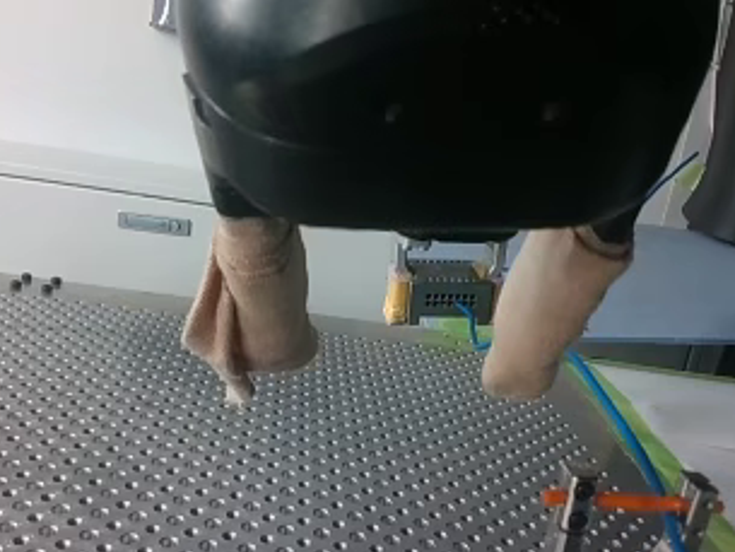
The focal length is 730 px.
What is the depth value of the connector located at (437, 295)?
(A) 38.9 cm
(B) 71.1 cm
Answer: A
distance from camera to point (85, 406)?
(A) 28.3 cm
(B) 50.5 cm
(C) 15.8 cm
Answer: B
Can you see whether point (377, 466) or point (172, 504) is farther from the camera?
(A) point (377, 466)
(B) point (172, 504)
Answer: A
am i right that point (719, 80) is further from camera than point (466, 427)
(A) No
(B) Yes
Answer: B
